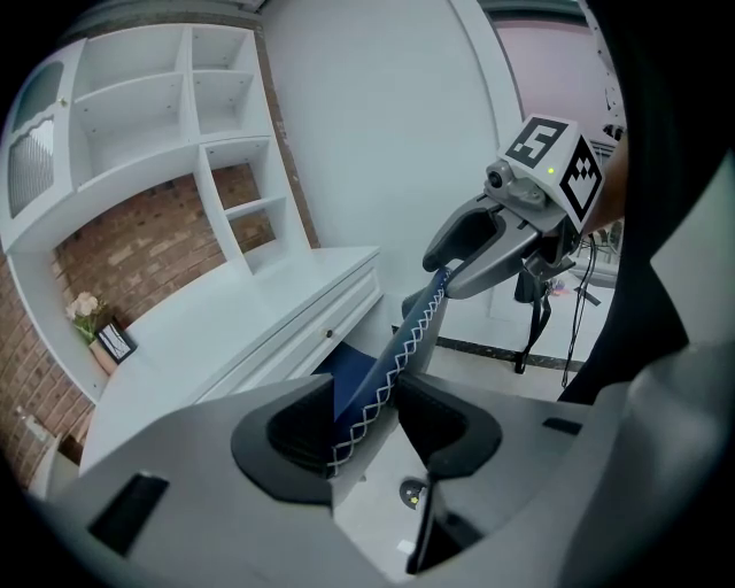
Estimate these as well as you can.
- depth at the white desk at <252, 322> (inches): 12.3
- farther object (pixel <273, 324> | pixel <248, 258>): pixel <248, 258>
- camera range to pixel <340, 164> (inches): 30.7
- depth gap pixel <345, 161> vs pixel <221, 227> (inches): 10.8
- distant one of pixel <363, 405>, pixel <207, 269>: pixel <207, 269>
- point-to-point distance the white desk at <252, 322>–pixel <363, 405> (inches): 12.7
